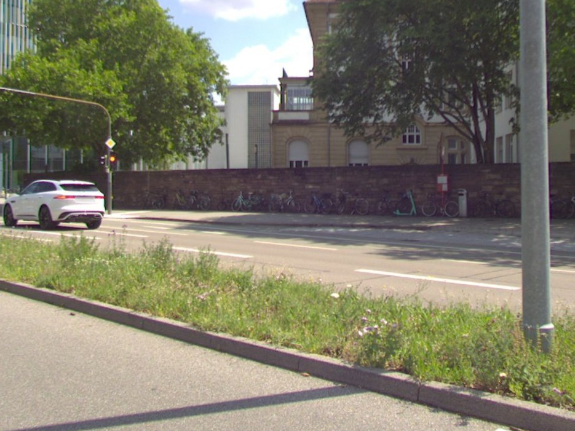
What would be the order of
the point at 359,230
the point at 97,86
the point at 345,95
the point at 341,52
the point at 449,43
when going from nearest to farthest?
the point at 449,43 < the point at 359,230 < the point at 345,95 < the point at 341,52 < the point at 97,86

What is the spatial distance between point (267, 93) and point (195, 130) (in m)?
31.1

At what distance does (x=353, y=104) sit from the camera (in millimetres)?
24971

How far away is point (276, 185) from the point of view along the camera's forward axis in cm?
3157

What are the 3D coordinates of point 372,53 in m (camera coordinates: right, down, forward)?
(3.41, -6.34, 24.19)

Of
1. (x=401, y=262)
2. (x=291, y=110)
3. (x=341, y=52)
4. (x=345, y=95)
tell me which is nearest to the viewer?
(x=401, y=262)

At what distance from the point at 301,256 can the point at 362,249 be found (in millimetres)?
2603

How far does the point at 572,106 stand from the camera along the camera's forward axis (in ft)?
76.7

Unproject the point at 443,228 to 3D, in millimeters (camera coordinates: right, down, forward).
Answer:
(5559, 447, 21844)

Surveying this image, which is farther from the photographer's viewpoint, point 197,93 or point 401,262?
point 197,93

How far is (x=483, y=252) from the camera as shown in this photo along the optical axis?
51.1 ft

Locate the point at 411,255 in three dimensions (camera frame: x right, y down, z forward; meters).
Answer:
(2.90, 0.90, 14.33)

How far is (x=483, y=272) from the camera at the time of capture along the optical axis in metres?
11.1

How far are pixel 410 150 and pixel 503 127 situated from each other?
1091cm

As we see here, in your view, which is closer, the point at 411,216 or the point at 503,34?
the point at 503,34

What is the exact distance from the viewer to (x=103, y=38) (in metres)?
38.6

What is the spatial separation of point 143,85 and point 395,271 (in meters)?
30.8

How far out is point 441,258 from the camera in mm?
13766

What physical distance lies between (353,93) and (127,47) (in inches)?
846

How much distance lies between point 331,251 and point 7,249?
7.21 metres

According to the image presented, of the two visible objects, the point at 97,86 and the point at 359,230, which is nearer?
the point at 359,230

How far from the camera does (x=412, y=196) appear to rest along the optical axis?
26.6 meters

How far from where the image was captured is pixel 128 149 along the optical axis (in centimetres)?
4012
